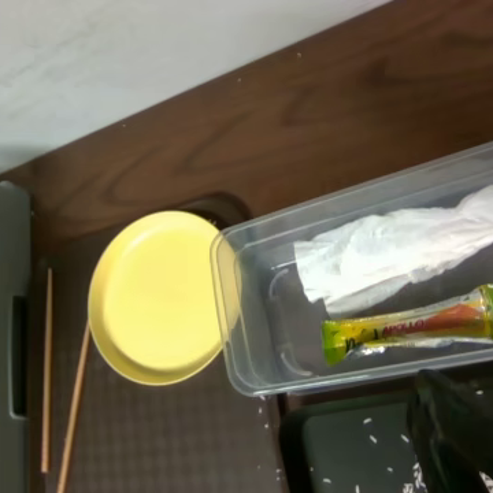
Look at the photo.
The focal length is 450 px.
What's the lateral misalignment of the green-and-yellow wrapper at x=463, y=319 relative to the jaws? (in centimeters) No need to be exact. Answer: right 21 cm
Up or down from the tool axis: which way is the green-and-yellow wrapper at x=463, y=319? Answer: down
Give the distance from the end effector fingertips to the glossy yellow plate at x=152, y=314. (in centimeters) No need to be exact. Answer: 40 cm
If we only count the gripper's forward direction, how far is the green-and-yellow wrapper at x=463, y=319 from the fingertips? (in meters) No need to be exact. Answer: 0.21 m
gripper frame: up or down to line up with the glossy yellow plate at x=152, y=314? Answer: down
